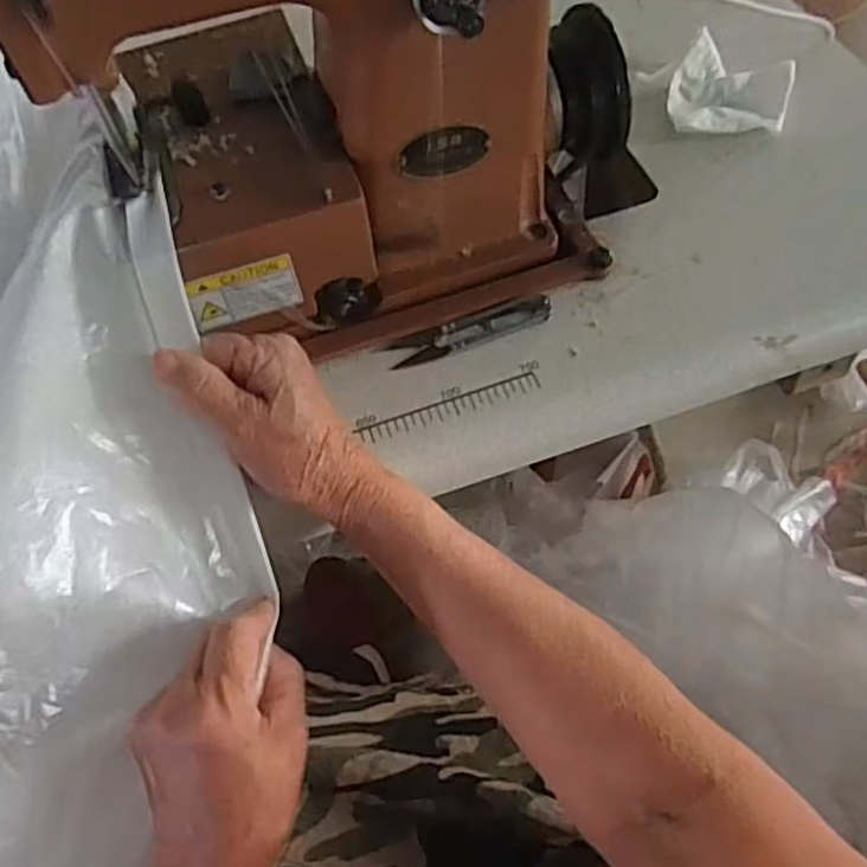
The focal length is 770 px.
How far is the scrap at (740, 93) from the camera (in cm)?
55.3
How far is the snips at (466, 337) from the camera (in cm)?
46.8
